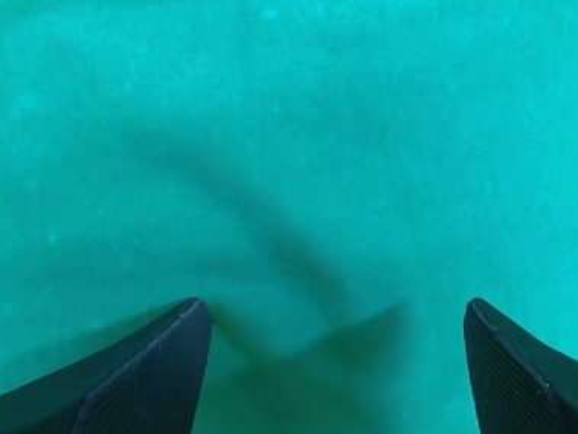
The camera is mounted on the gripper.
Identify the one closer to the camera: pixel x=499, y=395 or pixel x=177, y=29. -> pixel x=499, y=395
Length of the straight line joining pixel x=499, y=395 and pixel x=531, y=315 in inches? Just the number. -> 2.7
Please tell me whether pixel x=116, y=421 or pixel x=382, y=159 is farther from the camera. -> pixel x=382, y=159
